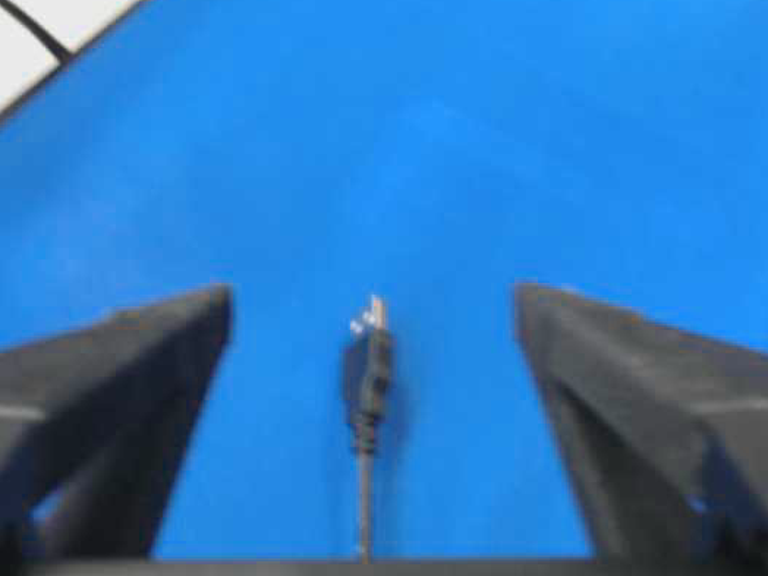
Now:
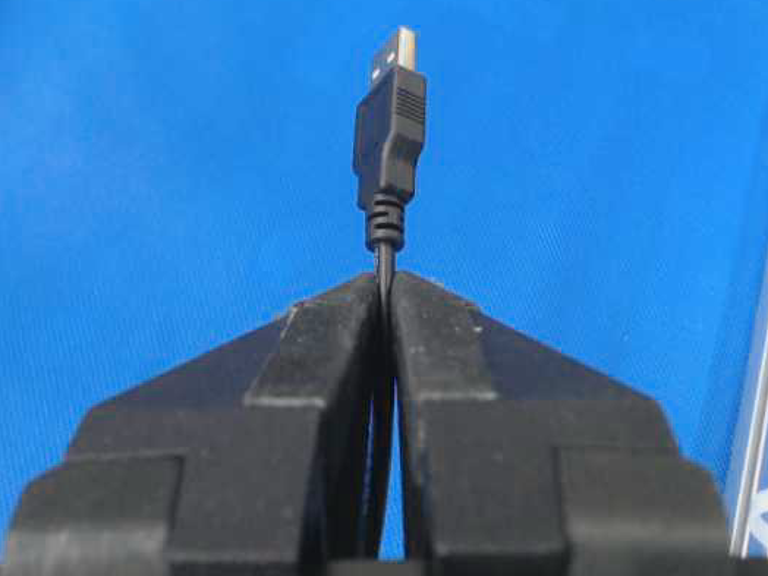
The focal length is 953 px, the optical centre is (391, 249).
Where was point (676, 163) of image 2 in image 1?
[694, 320]
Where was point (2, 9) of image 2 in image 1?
[71, 134]
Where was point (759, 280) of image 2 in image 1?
out of view
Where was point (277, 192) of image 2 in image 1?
[315, 318]
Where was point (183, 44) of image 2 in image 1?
[236, 177]
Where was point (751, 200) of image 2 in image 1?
hidden
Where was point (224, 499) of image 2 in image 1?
on the gripper
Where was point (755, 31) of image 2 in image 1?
[767, 207]
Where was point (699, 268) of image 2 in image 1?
hidden
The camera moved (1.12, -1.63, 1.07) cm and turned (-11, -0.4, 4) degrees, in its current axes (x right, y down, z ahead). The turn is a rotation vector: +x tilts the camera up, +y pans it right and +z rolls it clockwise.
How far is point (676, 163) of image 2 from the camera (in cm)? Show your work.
Same point in image 1: (694, 320)
Lens distortion: small
Corrected for the turn = (694, 320) rotated by (11, 0.4, -4) degrees = (701, 115)
Parallax in y = 115 - 163 = -48 px
Pixels from centre = 115 - 249 = -134 px
Depth = (focal length × move down - pixels from centre × move ahead) / parallax = (953 × (-1.63) - (-134) × 1.07) / (-48) = (-1553.39 - (-143.38)) / (-48) = -1410.01 / (-48) = 29.4 cm
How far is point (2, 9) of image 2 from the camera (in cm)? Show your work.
Same point in image 1: (71, 134)
Lens distortion: small
Corrected for the turn = (71, 134) rotated by (11, 0.4, -4) degrees = (51, -34)
Parallax in x = 51 - 2 = 49 px
Pixels from centre = 51 - 391 = -340 px
Depth = (focal length × move right - pixels from centre × move ahead) / parallax = (953 × 1.12 - (-340) × 1.07) / 49 = (1067.36 - (-363.8)) / 49 = 1431.16 / 49 = 29.2 cm
